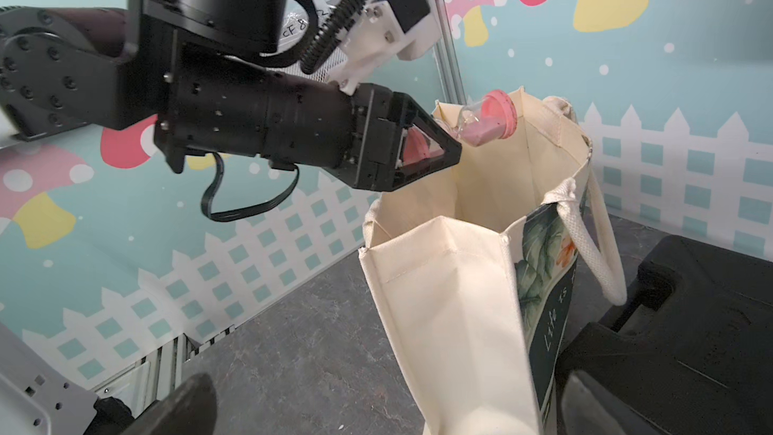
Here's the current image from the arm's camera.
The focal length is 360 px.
Input: what sideways move puts the gripper in line with the canvas bag at (475,240)? Use inches.
Output: right: 2.2
Input: I'd like the distance from the camera to the canvas bag at (475,240). Use inches. Just the number.
Output: 9.6
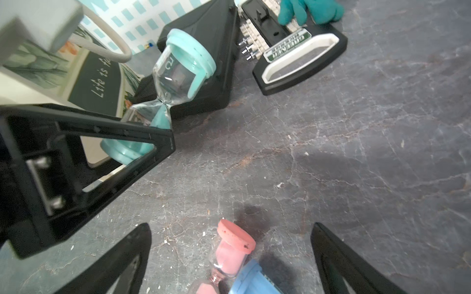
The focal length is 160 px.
Input: what sideways move puts the gripper in line with the green glove at (326,10)? Use inches.
Output: right: 5.5
Input: I'd like the distance from the camera to the green glove at (326,10). Use inches. Just the number.
Output: 9.7
